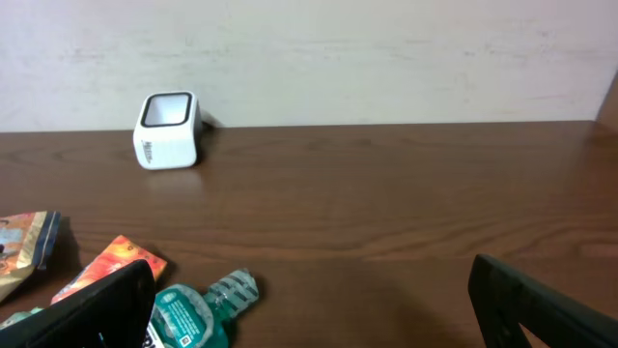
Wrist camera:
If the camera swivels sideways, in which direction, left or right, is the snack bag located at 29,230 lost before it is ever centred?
Right

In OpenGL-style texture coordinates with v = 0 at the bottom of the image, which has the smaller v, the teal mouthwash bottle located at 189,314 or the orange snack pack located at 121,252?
The teal mouthwash bottle

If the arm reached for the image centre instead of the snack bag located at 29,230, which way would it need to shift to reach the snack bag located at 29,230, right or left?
Left

